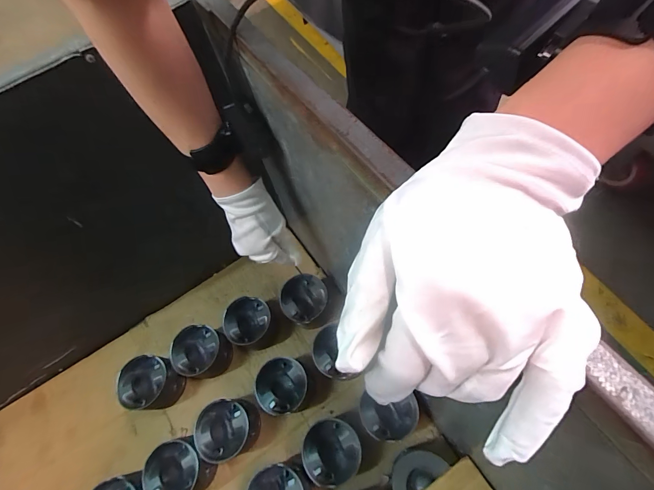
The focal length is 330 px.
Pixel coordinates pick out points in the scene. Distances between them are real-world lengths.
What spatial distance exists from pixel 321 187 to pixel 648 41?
0.243 metres

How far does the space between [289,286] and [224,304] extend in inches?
6.78

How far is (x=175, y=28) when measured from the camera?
12.30 inches

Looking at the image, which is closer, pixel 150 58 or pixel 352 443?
pixel 150 58

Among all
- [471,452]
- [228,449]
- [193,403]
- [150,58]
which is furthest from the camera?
[193,403]

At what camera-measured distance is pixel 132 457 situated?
56.7cm

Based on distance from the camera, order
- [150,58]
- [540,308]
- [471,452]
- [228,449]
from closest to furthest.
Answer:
1. [540,308]
2. [150,58]
3. [471,452]
4. [228,449]

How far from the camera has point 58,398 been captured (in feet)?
1.991

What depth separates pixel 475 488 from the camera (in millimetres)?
426

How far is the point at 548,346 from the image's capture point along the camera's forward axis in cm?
13.5

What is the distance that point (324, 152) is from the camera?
0.269 m

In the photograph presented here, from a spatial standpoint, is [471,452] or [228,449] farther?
[228,449]

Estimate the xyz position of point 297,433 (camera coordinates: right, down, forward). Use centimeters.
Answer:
(-5.0, 32.4, 56.3)

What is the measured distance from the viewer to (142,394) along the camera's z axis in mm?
559

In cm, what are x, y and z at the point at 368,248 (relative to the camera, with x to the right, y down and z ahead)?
(2.0, 0.2, 16.1)

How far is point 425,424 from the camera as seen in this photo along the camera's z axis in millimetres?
534

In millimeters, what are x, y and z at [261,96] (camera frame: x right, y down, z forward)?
(-67, -153, 337)

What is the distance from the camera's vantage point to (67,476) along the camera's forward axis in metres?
0.554

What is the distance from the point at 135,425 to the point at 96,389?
111 millimetres

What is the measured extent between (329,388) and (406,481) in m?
0.188

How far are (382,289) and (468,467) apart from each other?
431 millimetres

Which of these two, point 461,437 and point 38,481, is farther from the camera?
point 38,481

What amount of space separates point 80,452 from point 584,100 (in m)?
0.813
